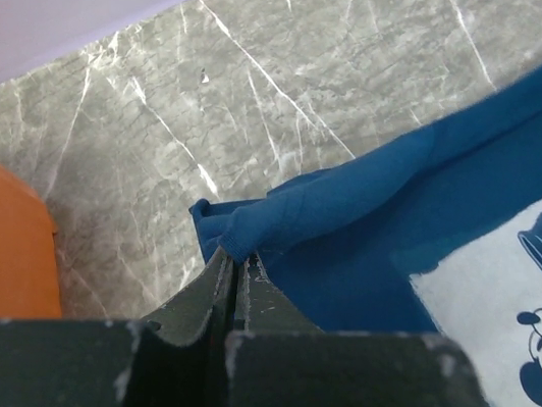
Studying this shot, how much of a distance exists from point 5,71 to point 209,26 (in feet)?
0.647

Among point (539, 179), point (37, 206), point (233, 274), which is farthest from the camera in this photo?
point (539, 179)

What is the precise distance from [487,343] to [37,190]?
368 millimetres

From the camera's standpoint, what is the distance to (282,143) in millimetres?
336

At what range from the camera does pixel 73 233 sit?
0.316m

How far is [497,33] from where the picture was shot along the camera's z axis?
0.365 meters

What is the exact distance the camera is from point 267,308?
0.284ft

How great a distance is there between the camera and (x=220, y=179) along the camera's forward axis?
32.7 centimetres

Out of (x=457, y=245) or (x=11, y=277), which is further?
(x=457, y=245)

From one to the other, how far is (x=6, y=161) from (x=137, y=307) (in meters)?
0.179

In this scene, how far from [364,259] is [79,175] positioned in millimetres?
242

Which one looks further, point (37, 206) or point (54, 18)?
point (54, 18)

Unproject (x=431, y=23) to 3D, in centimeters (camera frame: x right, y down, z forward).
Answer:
(14.7, -16.4, 37.0)

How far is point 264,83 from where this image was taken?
0.355 metres

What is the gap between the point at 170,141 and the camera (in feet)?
1.113

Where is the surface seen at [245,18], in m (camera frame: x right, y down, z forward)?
(-0.025, -0.175, 0.378)

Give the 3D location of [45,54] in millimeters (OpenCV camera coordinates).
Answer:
(-215, -142, 370)

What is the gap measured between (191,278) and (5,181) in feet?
0.465

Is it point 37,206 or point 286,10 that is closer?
point 37,206

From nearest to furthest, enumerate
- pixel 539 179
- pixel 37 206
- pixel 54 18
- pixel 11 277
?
pixel 11 277 < pixel 37 206 < pixel 539 179 < pixel 54 18

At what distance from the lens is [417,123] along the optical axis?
1.108ft

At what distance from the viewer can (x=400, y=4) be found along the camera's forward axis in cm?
37.8

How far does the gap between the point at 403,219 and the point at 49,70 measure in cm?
34.3
